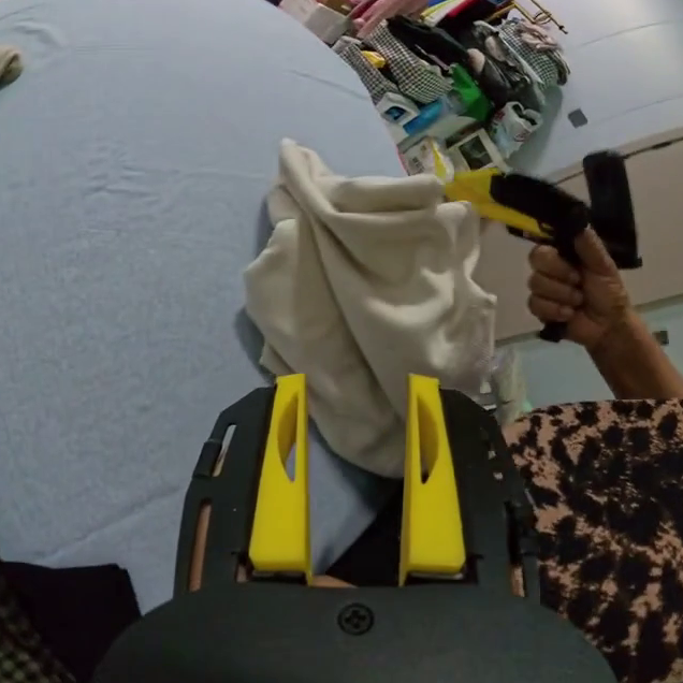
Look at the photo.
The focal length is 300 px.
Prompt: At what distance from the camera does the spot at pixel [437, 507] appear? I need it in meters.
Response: Approximately 0.067 m

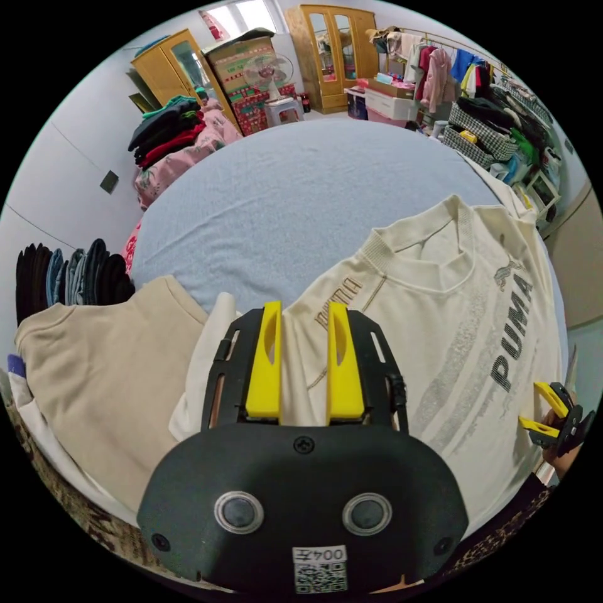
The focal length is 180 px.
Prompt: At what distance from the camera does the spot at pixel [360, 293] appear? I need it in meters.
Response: Approximately 0.224 m

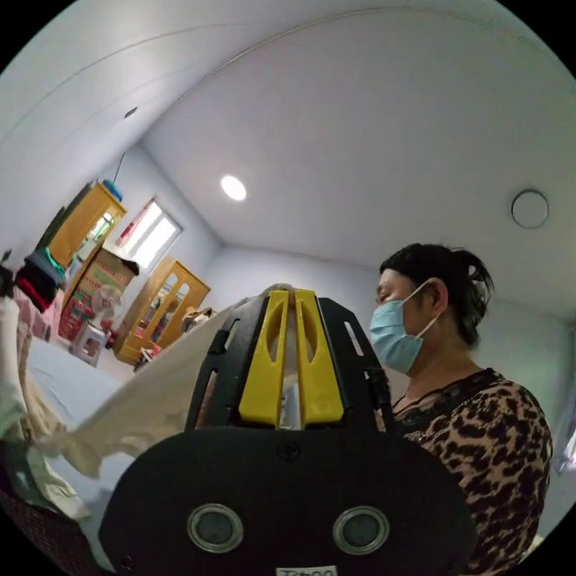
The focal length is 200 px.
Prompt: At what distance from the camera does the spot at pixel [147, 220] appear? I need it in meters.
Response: Approximately 3.451 m

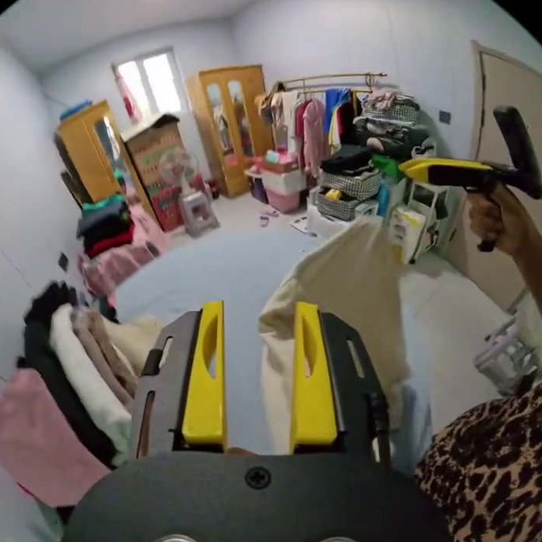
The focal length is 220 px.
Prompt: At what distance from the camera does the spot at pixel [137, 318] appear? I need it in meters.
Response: Approximately 0.879 m

